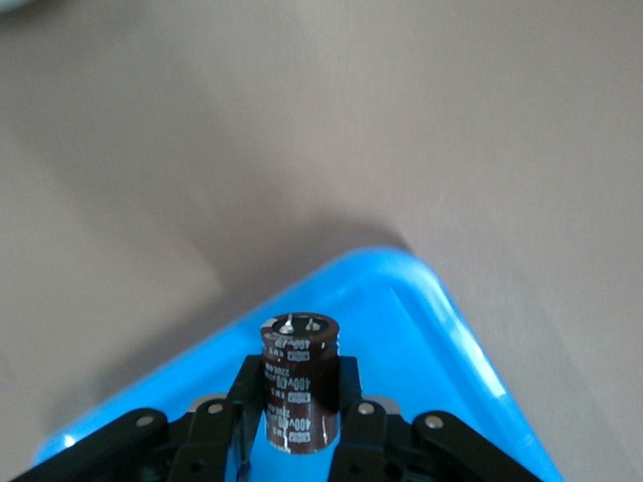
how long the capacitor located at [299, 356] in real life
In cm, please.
Roughly 5.1cm

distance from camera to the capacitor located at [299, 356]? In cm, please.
Roughly 13.4cm

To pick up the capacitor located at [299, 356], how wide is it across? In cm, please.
Roughly 2.7cm

